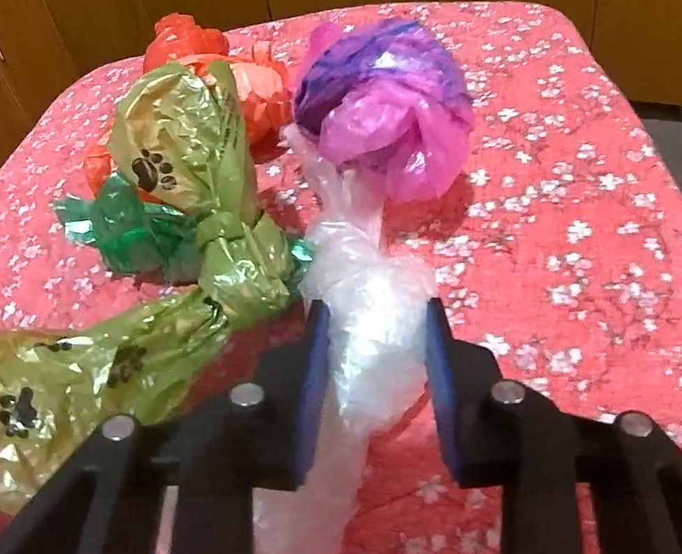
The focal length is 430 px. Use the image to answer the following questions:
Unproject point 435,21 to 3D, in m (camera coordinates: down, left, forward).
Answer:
(-0.207, -0.075, 0.299)

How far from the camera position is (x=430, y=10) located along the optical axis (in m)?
0.311

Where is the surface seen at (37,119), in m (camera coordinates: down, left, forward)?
(-0.430, 0.956, 1.017)

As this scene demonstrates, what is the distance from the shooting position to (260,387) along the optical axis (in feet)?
0.275

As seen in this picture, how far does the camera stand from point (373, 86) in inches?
5.11

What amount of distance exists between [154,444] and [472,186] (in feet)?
0.560

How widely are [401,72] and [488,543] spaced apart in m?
0.153

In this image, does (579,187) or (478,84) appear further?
(478,84)

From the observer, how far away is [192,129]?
0.441 ft

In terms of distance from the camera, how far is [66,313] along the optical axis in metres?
0.196

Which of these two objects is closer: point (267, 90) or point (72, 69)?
point (267, 90)

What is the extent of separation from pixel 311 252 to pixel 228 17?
1014 mm

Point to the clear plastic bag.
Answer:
(372,347)

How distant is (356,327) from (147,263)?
116 millimetres

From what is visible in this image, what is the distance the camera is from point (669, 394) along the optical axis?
11.5 cm

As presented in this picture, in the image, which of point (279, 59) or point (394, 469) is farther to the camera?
point (279, 59)

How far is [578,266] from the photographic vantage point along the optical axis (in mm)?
154

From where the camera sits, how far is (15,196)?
11.29 inches
